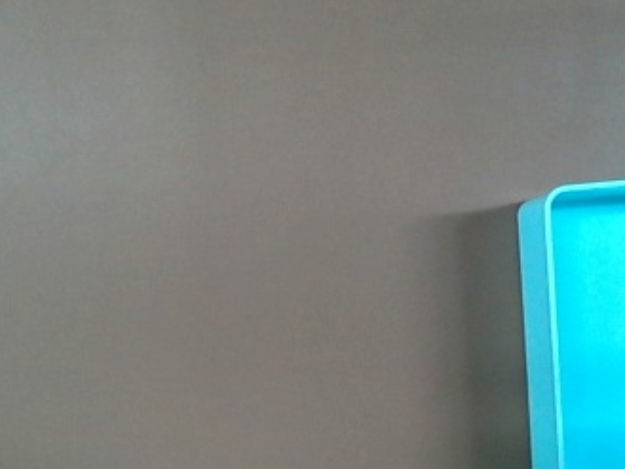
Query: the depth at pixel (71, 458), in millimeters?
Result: Around 590mm.
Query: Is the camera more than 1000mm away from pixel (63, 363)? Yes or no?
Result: no
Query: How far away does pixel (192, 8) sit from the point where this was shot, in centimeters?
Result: Approximately 57.8cm.
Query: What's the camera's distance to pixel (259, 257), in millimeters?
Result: Looks like 585mm.
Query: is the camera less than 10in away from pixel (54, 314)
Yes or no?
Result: no
